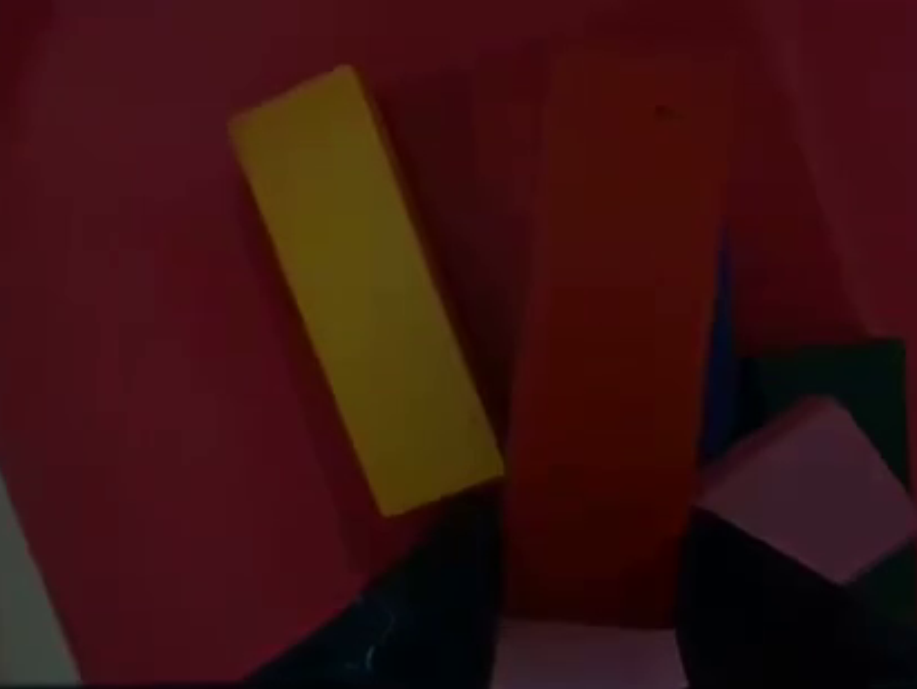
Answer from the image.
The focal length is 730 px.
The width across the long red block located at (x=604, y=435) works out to 2.3 cm.
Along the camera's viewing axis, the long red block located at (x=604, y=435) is 9.4 cm out.
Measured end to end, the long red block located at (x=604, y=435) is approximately 7.2 cm.
